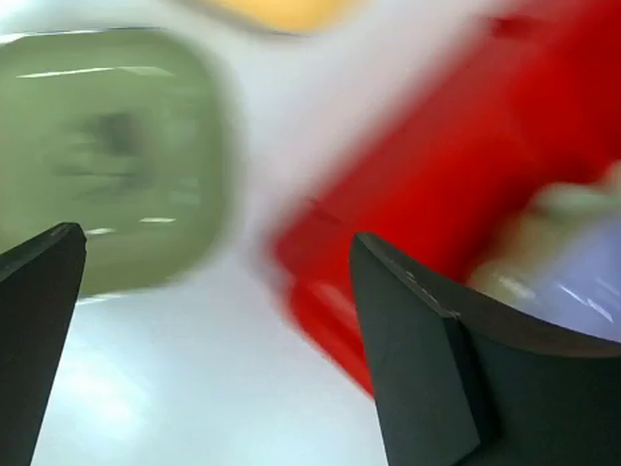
After a pan to centre the small light-green dish at (x=96, y=131) that stops halfway, on which side of centre does the small light-green dish at (x=96, y=131) remain, right or left?
A. right
B. left

B. left

Ignoring the half of the frame that the small light-green dish at (x=96, y=131) is in, which half remains to look at, left or right?
A. right
B. left

A. right

Gust hitting the shallow red plastic bin at (x=509, y=120) on its centre-facing side: would it move right or left in the photo?
A. right
B. left

A. right

